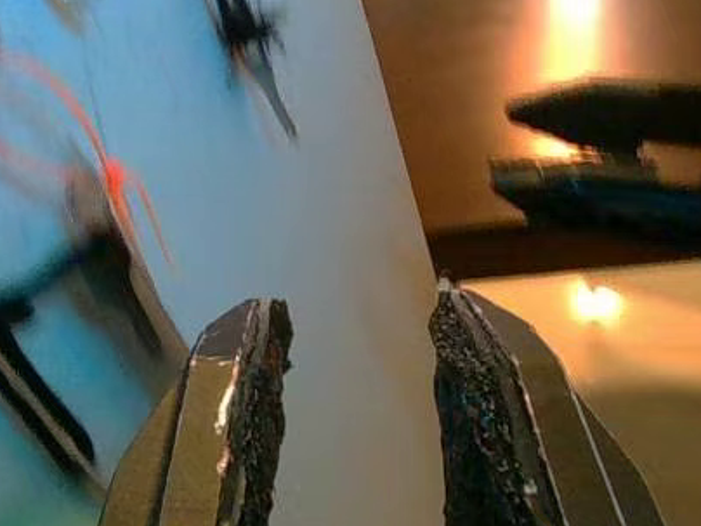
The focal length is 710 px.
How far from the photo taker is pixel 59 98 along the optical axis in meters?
0.189

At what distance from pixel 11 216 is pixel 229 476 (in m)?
0.124

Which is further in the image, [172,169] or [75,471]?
[172,169]

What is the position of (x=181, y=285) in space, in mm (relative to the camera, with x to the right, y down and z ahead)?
(-57, 8, 234)

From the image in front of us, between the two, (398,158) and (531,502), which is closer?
(531,502)

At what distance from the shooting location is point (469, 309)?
102 millimetres

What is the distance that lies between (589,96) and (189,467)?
0.914ft

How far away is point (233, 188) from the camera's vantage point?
0.279m

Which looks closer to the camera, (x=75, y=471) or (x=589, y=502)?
(x=589, y=502)

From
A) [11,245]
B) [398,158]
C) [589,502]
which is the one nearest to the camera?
[589,502]

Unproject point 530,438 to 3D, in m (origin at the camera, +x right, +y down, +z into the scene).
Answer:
(0.019, 0.019, 0.078)

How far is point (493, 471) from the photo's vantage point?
7.8cm

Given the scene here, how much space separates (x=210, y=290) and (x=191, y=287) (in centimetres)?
1.3

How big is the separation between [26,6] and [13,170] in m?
0.046

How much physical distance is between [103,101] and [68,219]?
0.042 m

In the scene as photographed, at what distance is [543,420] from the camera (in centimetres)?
8.0

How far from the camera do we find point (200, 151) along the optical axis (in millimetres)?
258

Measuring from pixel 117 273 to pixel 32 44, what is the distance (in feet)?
0.222

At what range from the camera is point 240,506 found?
0.235 ft

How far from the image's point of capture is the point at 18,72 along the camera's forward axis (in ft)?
0.573

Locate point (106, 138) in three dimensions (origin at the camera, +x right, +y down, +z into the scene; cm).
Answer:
(-7.3, -3.8, 20.6)

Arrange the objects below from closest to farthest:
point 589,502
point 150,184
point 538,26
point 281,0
1. point 589,502
2. point 150,184
3. point 281,0
4. point 538,26

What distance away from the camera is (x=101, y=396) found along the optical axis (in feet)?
0.624
